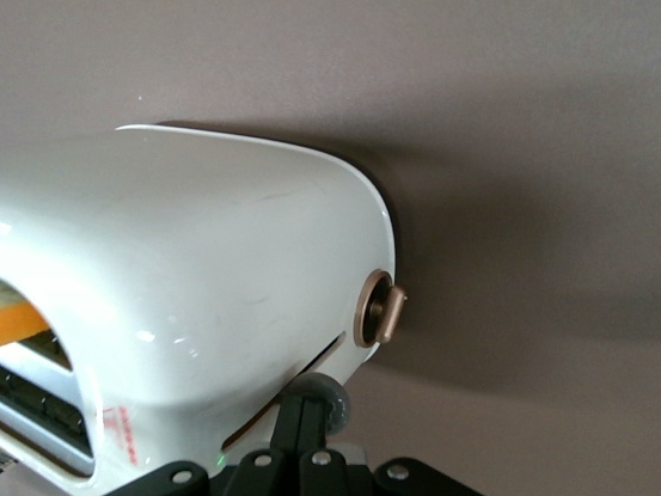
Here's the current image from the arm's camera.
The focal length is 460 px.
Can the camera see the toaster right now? Yes
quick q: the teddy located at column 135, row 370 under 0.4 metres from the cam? I can't spot any teddy.
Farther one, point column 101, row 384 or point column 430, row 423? Point column 430, row 423
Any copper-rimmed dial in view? Yes
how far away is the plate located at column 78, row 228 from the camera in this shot There isn't a plate in this view.
